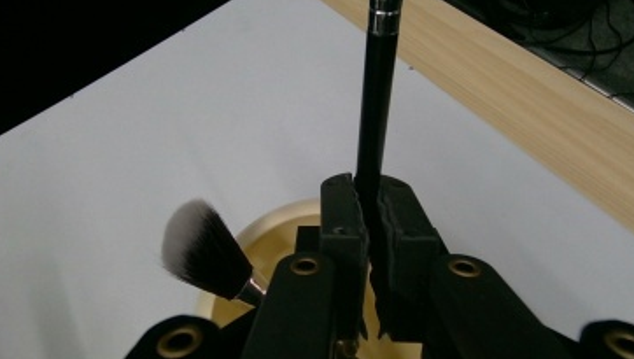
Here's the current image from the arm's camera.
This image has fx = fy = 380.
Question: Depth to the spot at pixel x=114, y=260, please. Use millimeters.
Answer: 276

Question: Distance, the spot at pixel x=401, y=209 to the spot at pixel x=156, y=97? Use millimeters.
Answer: 326

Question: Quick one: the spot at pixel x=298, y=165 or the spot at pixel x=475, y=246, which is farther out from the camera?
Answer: spot at pixel x=298, y=165

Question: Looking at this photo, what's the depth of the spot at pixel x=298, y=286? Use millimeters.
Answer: 65

